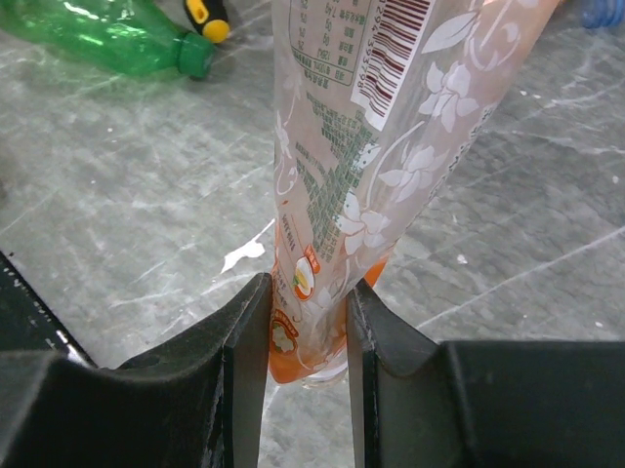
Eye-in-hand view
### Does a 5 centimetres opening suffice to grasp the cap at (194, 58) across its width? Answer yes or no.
Yes

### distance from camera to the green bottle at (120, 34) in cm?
30.9 centimetres

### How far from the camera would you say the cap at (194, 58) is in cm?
31.8 centimetres

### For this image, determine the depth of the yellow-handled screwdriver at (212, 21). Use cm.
32.5 centimetres

